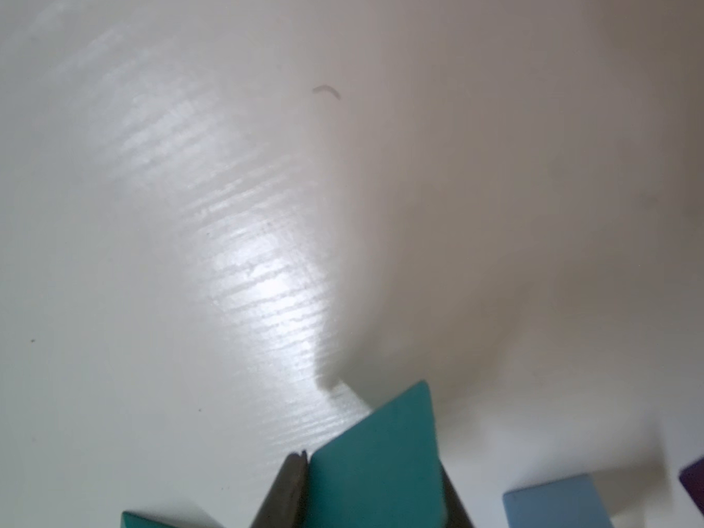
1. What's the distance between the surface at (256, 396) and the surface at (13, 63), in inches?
4in
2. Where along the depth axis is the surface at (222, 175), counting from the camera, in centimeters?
8cm
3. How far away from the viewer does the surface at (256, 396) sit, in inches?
4in
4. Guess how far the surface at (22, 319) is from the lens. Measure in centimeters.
10cm
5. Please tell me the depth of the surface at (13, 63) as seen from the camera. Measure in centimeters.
7cm
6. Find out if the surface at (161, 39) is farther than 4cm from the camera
yes
